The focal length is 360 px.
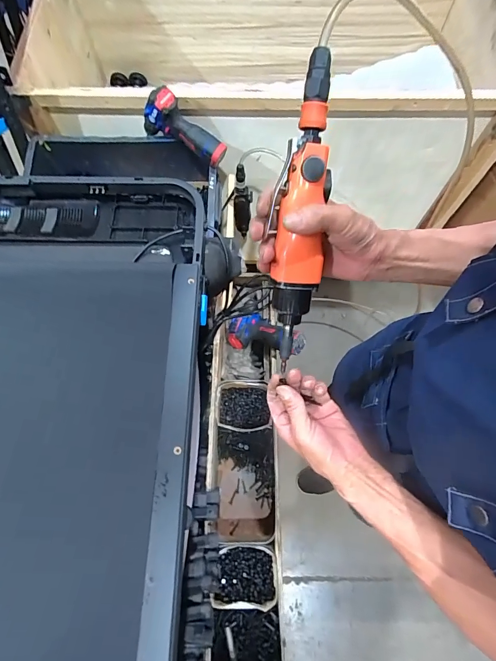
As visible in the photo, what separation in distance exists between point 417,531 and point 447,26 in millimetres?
1470

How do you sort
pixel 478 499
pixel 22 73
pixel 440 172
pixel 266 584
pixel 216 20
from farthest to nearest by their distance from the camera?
pixel 216 20 → pixel 440 172 → pixel 22 73 → pixel 266 584 → pixel 478 499

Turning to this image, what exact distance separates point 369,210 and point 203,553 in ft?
3.581

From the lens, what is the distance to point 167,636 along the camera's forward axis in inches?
16.74

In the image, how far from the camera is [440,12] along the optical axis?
1.196 meters

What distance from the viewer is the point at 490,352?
27.9 cm

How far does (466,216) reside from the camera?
1124mm

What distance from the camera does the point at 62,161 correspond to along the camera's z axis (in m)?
0.940

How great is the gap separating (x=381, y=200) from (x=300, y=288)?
0.961 meters

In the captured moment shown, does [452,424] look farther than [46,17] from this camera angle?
No

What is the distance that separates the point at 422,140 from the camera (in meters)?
0.968

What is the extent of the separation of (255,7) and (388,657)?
6.983ft

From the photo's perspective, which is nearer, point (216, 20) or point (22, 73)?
point (22, 73)

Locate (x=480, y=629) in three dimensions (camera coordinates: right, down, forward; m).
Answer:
(0.218, 0.279, 0.332)

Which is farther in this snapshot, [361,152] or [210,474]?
[361,152]

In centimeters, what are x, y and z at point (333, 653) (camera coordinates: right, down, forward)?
(27.1, 102.6, 112.8)

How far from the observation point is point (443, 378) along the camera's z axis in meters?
0.321

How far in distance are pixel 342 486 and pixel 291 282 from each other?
243 millimetres

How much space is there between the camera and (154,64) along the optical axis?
1.315 m

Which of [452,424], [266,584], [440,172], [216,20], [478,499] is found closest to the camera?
[478,499]

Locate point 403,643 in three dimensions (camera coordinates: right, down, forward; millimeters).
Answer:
(501, 1007, 1142)

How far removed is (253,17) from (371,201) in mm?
729

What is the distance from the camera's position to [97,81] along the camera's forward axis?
49.38 inches
